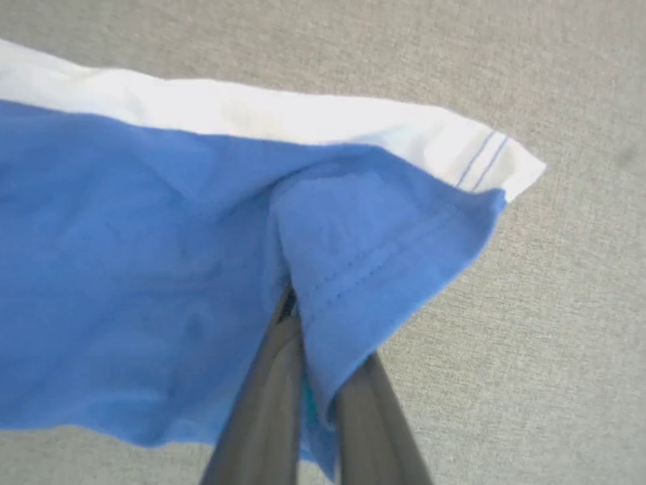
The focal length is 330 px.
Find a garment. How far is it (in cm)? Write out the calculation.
Position in the image: (75, 270)
Edge pixels: (150, 446), (211, 80)
Size in pixels = √((211 − 150)² + (446 − 80)²) = 371 px
Real size ≈ 15.9 cm
Depth = focal length × real size / size in pixels = 330 × 15.9 / 371 = 14.1 cm
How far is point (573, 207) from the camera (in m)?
0.165
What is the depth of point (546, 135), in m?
0.162
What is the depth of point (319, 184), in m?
0.124
